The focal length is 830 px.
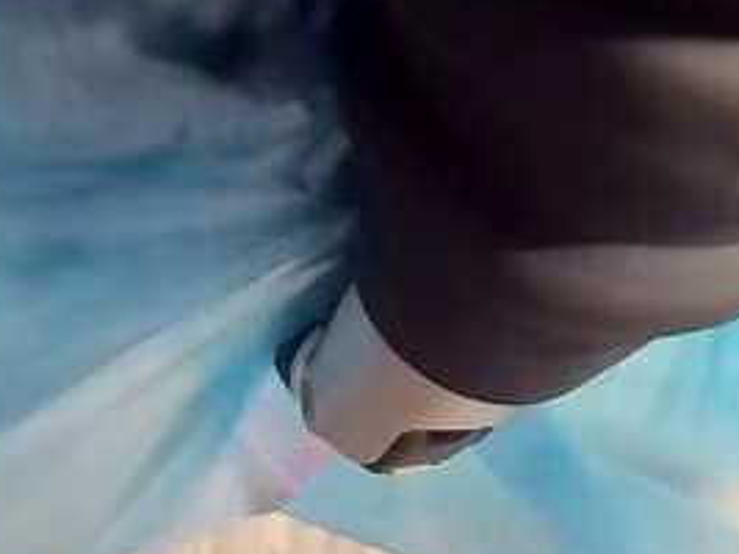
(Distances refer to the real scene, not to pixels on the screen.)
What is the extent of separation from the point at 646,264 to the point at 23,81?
80 millimetres

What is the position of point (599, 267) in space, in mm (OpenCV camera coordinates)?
(20, -1, 72)

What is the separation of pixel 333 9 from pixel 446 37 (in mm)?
19

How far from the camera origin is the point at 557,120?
0.063 metres

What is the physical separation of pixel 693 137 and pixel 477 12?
0.059 ft

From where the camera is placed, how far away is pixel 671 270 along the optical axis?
72 millimetres

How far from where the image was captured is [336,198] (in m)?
0.103

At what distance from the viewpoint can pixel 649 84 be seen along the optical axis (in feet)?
0.190

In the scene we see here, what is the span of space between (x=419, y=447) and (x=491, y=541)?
6.4 cm

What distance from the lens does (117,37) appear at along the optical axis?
101mm

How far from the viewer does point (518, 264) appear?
0.074 m

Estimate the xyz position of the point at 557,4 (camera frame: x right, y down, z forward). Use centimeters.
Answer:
(1.3, -1.9, 5.8)

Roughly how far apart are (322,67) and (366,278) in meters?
0.023

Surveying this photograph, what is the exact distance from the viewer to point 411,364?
0.299 feet

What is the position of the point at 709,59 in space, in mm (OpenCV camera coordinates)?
(23, -14, 56)

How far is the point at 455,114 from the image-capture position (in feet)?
0.225

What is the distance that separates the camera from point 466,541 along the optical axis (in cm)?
16.5
